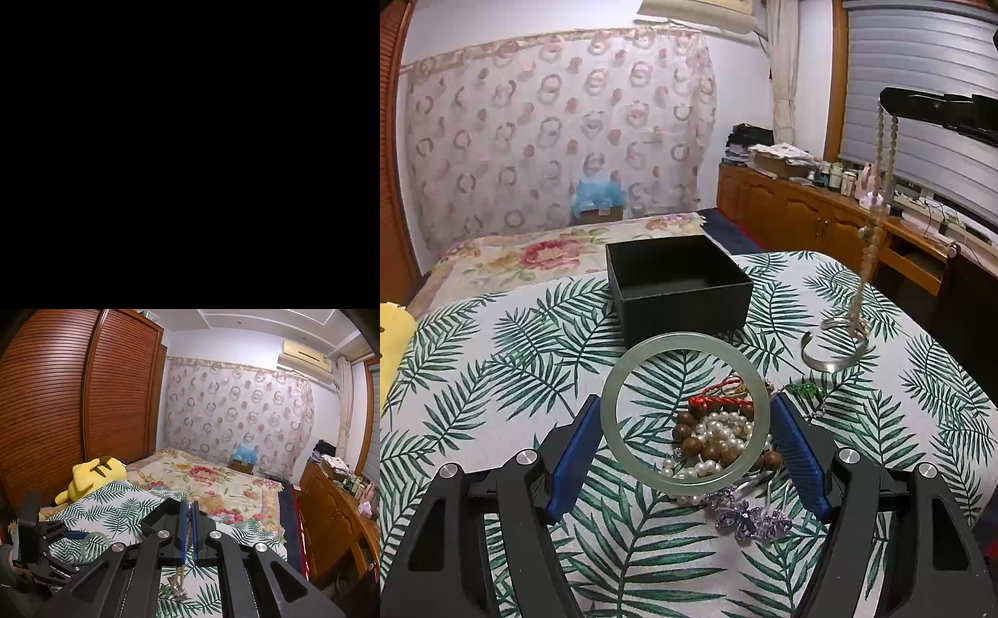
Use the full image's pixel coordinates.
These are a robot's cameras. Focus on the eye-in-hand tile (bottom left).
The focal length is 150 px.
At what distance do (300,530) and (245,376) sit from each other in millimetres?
1954

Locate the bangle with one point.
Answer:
[94,543]

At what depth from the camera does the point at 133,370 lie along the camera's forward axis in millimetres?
956

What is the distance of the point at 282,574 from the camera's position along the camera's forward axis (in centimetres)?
4.5

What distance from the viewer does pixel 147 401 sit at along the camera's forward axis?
128.2 cm

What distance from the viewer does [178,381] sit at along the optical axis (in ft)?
6.667

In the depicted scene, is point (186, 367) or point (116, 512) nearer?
point (116, 512)

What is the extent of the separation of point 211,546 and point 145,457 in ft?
4.731

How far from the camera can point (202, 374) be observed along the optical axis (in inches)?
73.37

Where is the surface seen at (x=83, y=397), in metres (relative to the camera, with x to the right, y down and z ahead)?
(-0.684, -0.465, 0.675)

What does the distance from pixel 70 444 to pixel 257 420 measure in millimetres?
2130

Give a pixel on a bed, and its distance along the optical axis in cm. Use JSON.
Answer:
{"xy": [202, 480], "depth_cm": 122.8}

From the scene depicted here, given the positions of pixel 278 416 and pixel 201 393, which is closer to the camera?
pixel 278 416

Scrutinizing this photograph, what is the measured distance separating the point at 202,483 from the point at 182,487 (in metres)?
0.181

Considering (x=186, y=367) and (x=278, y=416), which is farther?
(x=186, y=367)

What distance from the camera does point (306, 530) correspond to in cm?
116.7

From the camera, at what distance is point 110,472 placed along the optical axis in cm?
76.3

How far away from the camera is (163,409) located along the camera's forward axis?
7.549ft

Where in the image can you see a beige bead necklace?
(187, 534)

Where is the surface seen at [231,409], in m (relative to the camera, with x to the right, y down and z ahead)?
(0.599, -0.853, 1.914)

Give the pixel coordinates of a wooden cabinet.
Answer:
(332,513)
